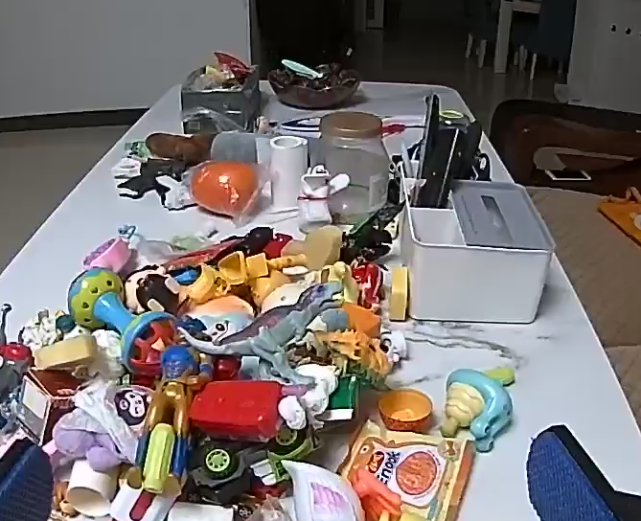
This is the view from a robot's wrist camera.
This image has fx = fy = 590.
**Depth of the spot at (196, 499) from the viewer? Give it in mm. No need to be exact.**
434

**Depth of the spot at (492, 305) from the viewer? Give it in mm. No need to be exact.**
673

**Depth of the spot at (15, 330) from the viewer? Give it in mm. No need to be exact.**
646

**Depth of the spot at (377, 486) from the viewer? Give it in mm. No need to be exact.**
419

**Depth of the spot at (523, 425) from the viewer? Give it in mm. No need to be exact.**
547

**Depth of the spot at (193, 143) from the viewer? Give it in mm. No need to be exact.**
1001

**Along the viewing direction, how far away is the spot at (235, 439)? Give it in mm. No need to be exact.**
433

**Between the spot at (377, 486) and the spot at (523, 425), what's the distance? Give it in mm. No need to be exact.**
204

